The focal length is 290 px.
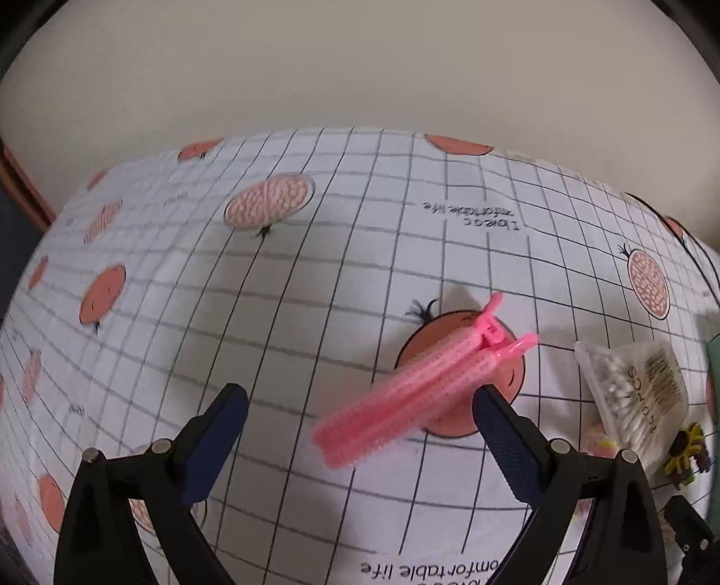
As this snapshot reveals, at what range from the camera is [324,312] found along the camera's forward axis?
0.490ft

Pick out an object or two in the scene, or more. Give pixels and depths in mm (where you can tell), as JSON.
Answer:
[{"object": "checked tablecloth", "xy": [314, 290], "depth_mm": 157}, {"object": "pink hair clip", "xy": [425, 392], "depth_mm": 103}, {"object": "swab bag", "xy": [638, 397]}, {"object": "sunflower clip", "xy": [684, 453]}]

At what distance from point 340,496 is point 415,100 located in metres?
0.316

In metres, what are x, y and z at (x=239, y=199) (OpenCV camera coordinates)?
(-0.096, -0.076, 0.207)

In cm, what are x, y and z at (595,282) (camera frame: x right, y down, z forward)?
(16.1, -0.9, 14.5)

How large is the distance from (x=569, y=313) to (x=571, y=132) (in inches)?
8.68

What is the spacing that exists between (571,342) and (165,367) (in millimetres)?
239

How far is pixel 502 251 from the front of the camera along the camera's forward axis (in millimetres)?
162

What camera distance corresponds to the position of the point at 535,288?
0.481ft

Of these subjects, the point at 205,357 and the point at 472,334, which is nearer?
the point at 472,334

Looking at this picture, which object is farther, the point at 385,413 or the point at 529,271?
the point at 529,271

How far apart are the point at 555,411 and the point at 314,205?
0.197 m

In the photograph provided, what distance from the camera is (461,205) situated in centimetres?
18.4

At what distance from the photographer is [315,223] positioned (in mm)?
183

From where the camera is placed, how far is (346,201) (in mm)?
192

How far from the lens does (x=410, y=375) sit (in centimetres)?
10.9

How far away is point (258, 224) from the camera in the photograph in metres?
0.189

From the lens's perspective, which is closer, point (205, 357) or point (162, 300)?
point (205, 357)
